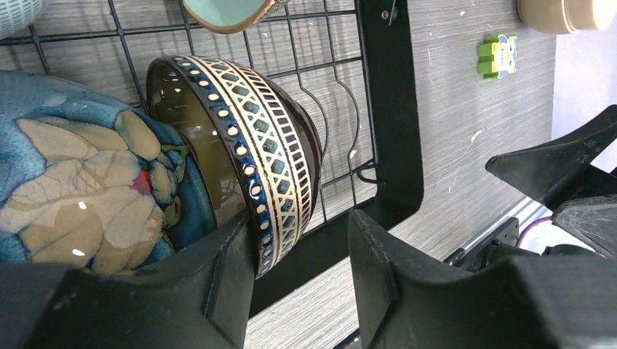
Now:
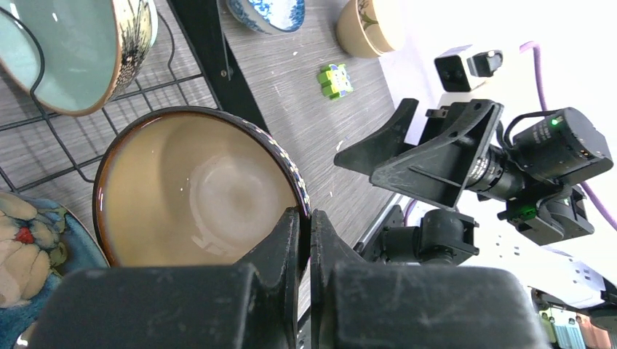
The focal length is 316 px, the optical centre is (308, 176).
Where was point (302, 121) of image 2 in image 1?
[445, 99]
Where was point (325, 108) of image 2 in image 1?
[474, 88]
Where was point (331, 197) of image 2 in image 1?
[448, 193]
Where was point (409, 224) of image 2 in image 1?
[523, 245]
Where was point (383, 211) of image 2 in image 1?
[497, 220]
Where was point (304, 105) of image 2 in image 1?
[453, 80]
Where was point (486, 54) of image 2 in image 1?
out of view
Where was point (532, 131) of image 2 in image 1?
out of view
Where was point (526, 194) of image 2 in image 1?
out of view
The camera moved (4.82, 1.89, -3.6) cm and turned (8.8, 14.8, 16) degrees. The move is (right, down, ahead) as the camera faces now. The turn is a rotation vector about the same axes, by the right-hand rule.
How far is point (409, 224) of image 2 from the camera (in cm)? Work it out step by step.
Match in image 1: (523, 245)
Lens distortion: small
Corrected for the turn = (523, 245) rotated by (-8.8, -14.8, -16) degrees = (440, 239)
Parallax in x = 440 − 409 = 31 px
Pixels from centre = 440 − 308 = 132 px
Depth = (focal length × move right − pixels from centre × move ahead) / parallax = (316 × 4.82 − 132 × (-3.6)) / 31 = (1523.12 − (-475.2)) / 31 = 1998.32 / 31 = 64.5 cm
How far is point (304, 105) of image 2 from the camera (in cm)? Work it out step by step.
Match in image 1: (453, 80)
Lens distortion: small
Corrected for the turn = (453, 80) rotated by (-8.8, -14.8, -16) degrees = (339, 114)
Parallax in x = 339 − 304 = 35 px
Pixels from centre = 339 − 308 = 31 px
Depth = (focal length × move right − pixels from centre × move ahead) / parallax = (316 × 4.82 − 31 × (-3.6)) / 35 = (1523.12 − (-111.6)) / 35 = 1634.72 / 35 = 46.7 cm
